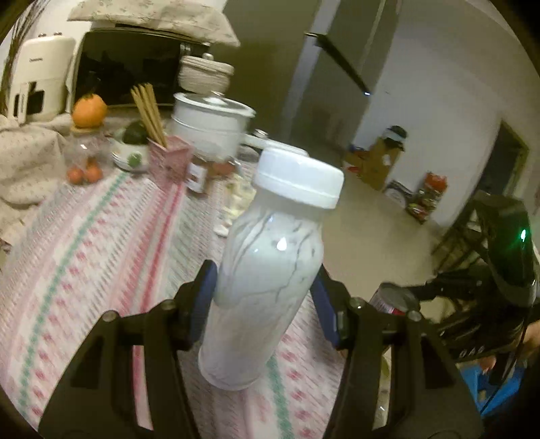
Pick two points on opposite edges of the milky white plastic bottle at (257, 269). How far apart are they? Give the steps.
Physical span ≈ 4.2 cm
Endpoints: (222, 255), (308, 290)
Apparent span = √((308 − 222)² + (290 − 255)²) = 93 px
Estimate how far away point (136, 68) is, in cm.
41.6
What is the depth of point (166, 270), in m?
0.268
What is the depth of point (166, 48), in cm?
43.8
